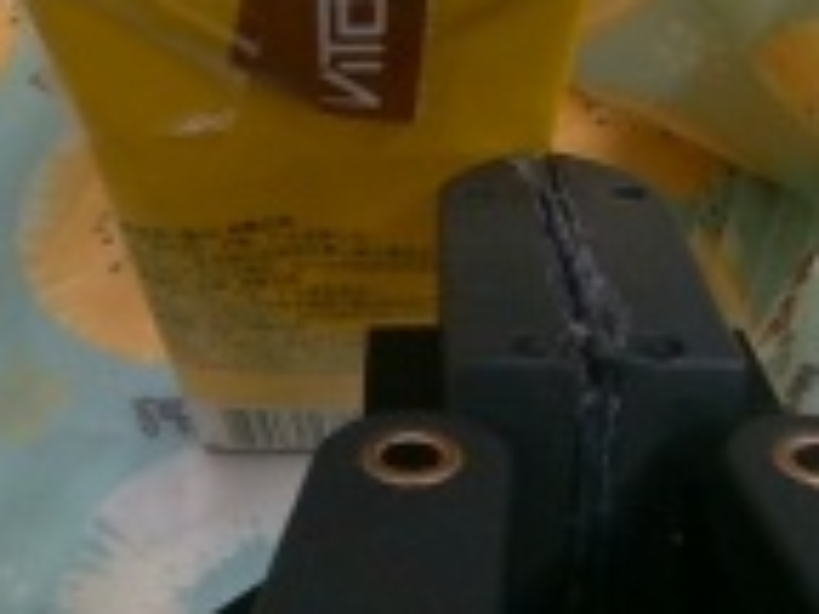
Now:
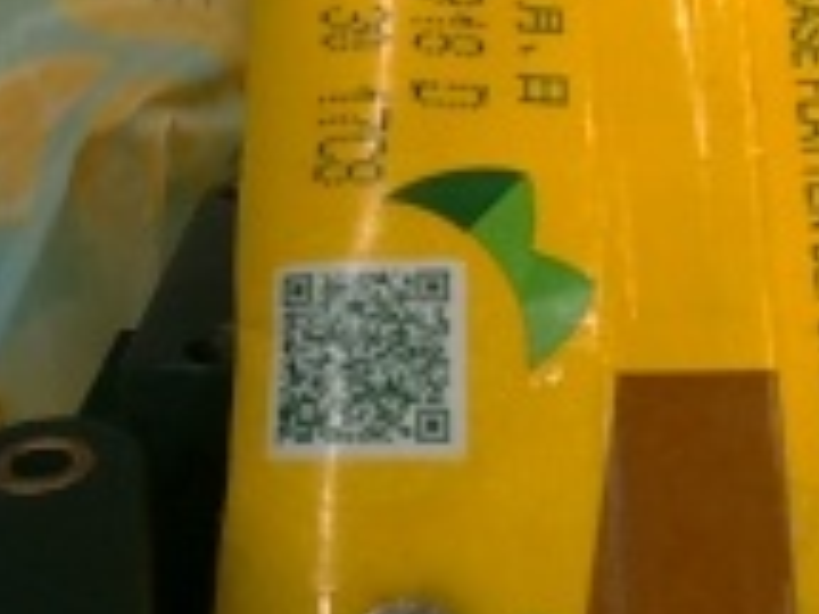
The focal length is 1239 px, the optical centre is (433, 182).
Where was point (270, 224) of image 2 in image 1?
moved
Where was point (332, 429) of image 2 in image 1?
moved
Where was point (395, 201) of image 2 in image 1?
moved
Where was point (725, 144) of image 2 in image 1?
moved
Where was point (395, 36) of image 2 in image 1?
moved
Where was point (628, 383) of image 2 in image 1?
moved
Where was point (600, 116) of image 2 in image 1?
moved
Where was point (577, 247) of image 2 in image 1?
moved
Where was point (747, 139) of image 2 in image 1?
moved
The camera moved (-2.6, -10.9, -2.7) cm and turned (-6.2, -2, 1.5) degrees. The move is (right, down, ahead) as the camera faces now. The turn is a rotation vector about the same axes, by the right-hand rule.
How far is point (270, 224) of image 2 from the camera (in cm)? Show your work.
In image 1: it moved, so can't triangulate
Estimated depth: about 7.7 cm
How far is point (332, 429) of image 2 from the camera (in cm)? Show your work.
In image 1: it moved, so can't triangulate
Estimated depth: about 7.3 cm
